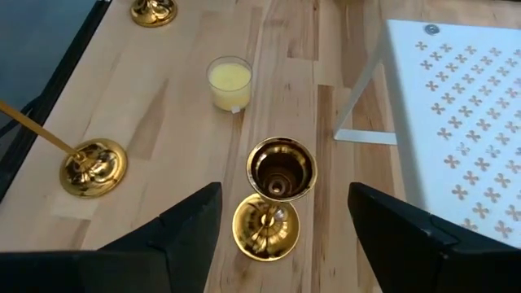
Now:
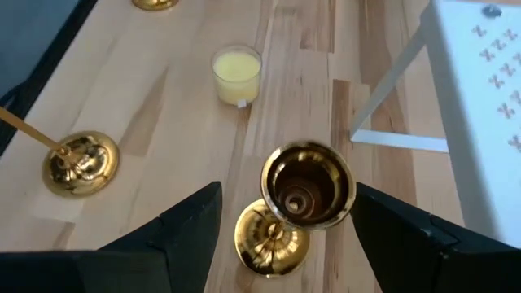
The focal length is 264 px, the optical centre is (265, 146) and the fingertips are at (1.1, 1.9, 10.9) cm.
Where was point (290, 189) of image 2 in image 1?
[272, 176]
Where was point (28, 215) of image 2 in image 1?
[48, 214]
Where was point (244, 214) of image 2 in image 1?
[240, 207]
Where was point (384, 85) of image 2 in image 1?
[357, 89]
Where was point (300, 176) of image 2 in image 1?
[279, 166]
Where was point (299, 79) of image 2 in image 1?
[287, 85]
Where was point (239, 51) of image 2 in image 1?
[232, 63]
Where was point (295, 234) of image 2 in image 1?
[285, 224]
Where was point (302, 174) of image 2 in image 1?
[280, 164]
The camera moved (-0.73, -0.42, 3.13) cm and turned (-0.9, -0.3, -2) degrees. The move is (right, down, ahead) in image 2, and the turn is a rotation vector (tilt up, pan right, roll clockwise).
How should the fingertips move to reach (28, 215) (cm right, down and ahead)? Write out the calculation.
Match in image 1: (48, 214)
Lens distortion: small
Without the rotation = (48, 214) rotated by (0.9, 0.3, 2) degrees = (49, 202)
Shift in x = 49 - 28 = 21 px
Pixels from centre = 49 - 265 = -216 px
Depth = (focal length * move right - pixels from centre * move ahead) / shift = (264 * (-0.73) - (-216) * 3.13) / 21 = (-192.72 - (-676.08)) / 21 = 483.36 / 21 = 23.0 cm
Right of the camera: about -20.9 cm
Down from the camera: about 6.0 cm
From the fingertips = (right, down, depth) - fingertips = (-20.9, 6.0, 23.0) - (1.1, 1.9, 10.9) = (-22.0, 4.1, 12.1) cm
Between the fingers? no
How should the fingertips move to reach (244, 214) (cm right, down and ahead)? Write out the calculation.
Match in image 1: (240, 207)
Lens distortion: small
Without the rotation = (240, 207) rotated by (0.9, 0.3, 2) degrees = (239, 202)
Shift in y = 202 - 214 = -12 px
Pixels from centre = 202 - 146 = 56 px
Depth = (focal length * move down - pixels from centre * move ahead) / shift = (264 * (-0.42) - 56 * 3.13) / (-12) = (-110.88 - 175.28) / (-12) = -286.16 / (-12) = 23.8 cm
Right of the camera = (x - centre x) * depth / focal length = (244 - 265) * 23.8 / 264 = -1.9 cm
Down from the camera = (y - centre y) * depth / focal length = (214 - 146) * 23.8 / 264 = 6.1 cm
From the fingertips = (right, down, depth) - fingertips = (-1.9, 6.1, 23.8) - (1.1, 1.9, 10.9) = (-3.0, 4.2, 12.9) cm
Between the fingers? no
